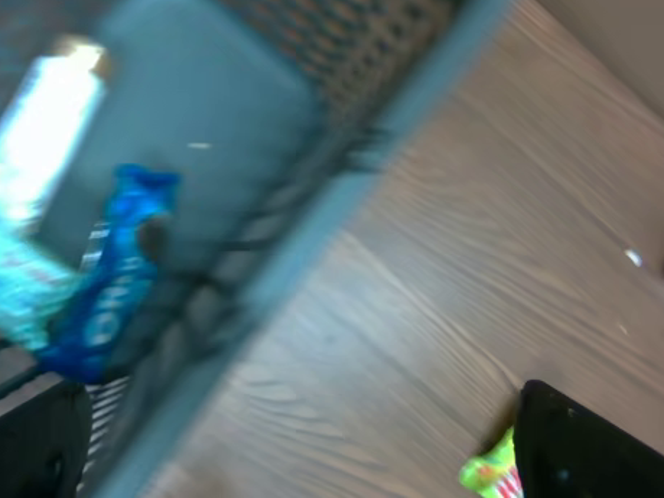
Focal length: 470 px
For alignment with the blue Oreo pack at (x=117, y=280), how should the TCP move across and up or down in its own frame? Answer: Left: 15.4 cm, down: 13.5 cm
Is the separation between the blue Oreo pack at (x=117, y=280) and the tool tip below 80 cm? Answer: Yes
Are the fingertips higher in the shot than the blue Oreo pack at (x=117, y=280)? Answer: No
